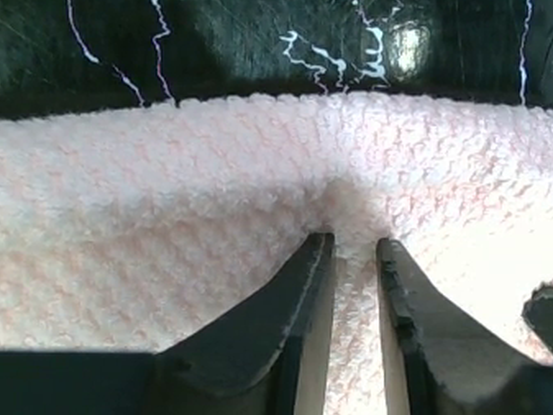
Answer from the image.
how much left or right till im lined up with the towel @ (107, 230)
1.8 inches left or so.
